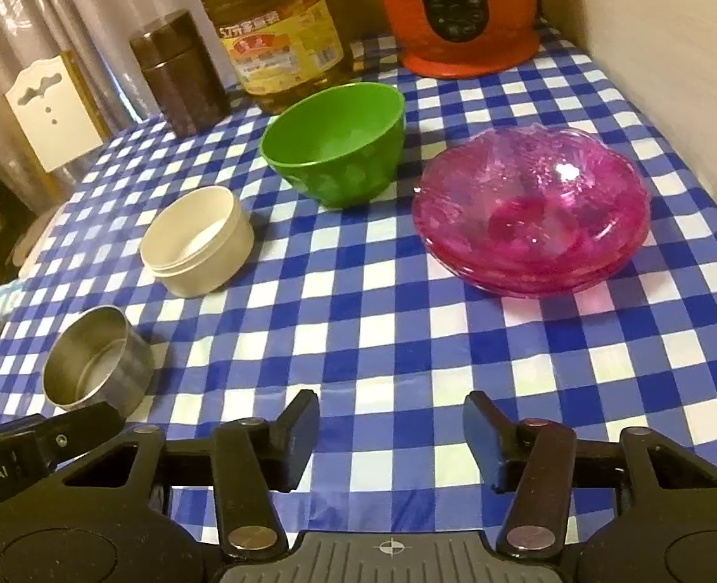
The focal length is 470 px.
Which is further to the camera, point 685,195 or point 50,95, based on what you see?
point 50,95

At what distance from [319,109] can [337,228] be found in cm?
14.6

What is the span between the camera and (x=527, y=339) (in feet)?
1.024

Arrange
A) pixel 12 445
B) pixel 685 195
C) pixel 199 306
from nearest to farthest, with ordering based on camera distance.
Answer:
pixel 12 445 → pixel 685 195 → pixel 199 306

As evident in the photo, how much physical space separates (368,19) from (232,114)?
0.277 m

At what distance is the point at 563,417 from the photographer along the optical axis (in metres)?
0.269

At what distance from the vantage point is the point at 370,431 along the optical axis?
12.05 inches

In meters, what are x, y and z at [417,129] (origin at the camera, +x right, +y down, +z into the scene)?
(0.066, -0.186, 0.521)

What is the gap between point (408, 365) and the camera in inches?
13.01

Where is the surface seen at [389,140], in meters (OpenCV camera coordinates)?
(0.026, -0.133, 0.404)

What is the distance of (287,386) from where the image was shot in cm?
35.0

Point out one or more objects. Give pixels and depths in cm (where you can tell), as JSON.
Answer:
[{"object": "brown canister", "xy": [180, 71], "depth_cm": 63.6}, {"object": "large oil bottle", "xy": [272, 14], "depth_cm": 52.3}, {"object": "cream round container", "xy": [197, 249]}, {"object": "blue-and-white checked tablecloth", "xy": [393, 357], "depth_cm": 33.9}, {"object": "steel bowl", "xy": [98, 360], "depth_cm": 43.5}, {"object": "green bowl", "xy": [334, 142]}]

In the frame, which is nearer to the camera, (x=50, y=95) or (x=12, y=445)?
(x=12, y=445)

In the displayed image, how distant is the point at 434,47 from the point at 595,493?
0.536m

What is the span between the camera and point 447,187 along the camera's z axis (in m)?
0.380

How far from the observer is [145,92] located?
160.8 cm

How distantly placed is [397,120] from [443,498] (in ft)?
1.007

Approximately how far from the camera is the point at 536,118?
47.3cm
